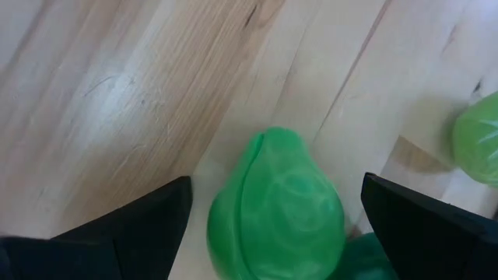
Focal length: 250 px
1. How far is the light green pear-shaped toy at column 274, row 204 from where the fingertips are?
3.5cm in a straight line.
